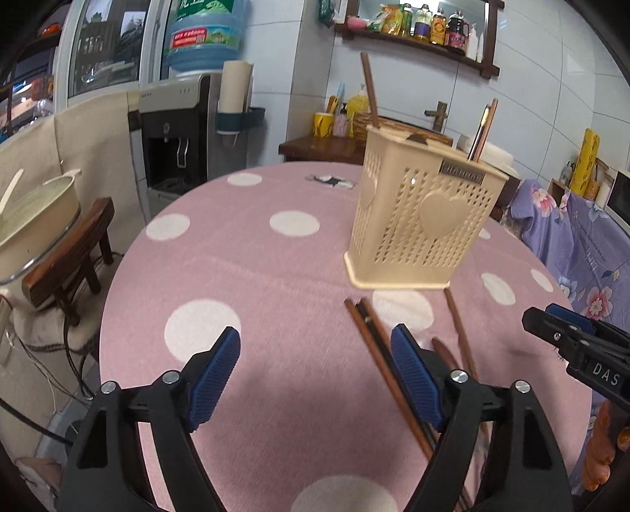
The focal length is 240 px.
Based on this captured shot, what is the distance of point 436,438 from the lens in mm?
127

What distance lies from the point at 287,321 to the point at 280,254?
95 millimetres

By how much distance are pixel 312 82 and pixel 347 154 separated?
407 millimetres

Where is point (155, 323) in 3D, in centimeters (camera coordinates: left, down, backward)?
(14.5, 5.4, -17.9)

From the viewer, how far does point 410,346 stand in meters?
0.089

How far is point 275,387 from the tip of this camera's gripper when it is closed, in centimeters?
6.8

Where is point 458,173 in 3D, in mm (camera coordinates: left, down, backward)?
(-121, -76, -168)

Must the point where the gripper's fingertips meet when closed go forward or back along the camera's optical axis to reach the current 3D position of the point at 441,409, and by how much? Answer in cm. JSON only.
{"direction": "back", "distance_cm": 7.3}

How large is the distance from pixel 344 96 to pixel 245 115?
1.963 feet

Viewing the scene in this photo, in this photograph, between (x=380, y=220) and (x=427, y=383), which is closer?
(x=427, y=383)

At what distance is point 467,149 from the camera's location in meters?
0.571

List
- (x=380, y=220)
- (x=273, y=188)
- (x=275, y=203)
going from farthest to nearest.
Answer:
1. (x=273, y=188)
2. (x=275, y=203)
3. (x=380, y=220)

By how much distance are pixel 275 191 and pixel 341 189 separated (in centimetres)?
13.1

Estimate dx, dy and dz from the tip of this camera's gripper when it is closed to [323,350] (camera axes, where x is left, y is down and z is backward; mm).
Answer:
(-7, 35, -58)

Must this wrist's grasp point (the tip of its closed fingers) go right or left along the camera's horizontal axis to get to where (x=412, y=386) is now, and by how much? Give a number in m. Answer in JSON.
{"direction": "right", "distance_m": 0.038}

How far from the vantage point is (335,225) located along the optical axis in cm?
34.3

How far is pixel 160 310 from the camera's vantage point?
19.1 cm

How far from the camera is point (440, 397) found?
62 millimetres

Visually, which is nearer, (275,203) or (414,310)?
(414,310)

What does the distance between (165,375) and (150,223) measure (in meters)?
0.314

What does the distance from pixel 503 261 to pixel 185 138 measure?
885mm

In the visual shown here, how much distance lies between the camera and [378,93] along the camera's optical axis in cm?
88.7

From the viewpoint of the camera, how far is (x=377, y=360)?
18.2 centimetres

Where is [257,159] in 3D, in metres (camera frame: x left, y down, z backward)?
(0.228, -0.408, -0.863)

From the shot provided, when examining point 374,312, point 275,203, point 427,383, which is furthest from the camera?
point 275,203

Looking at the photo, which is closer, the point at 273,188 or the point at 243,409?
the point at 243,409

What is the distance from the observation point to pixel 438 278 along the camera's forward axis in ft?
0.838
